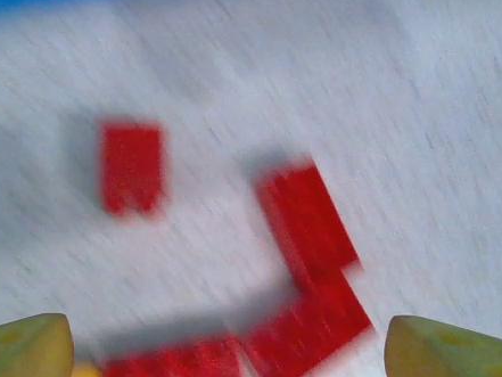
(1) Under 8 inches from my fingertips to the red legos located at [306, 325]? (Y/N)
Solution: Y
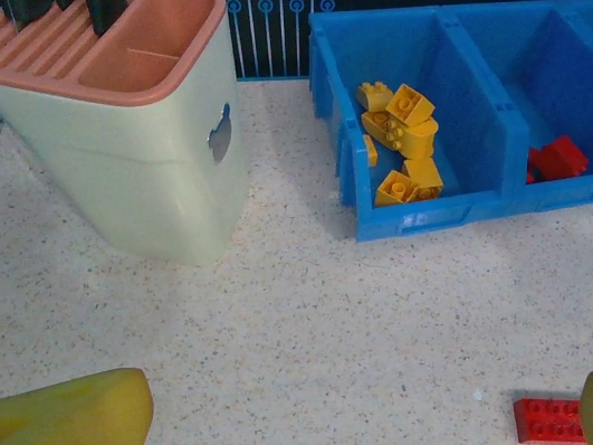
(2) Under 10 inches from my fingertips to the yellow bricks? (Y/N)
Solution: N
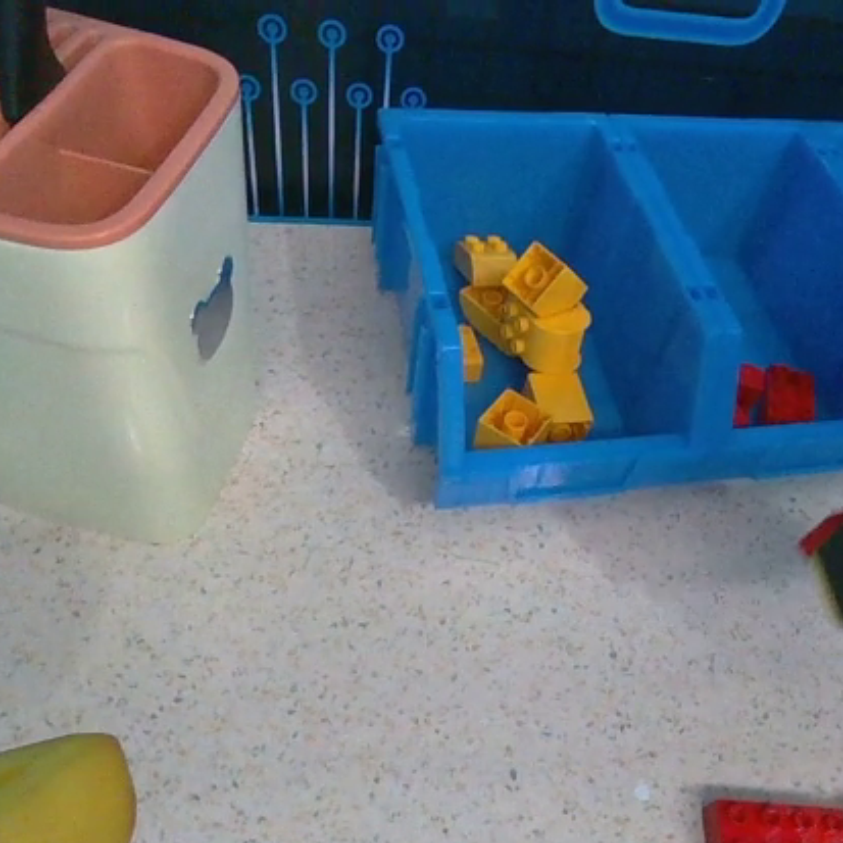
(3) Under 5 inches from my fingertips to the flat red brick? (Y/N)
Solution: N
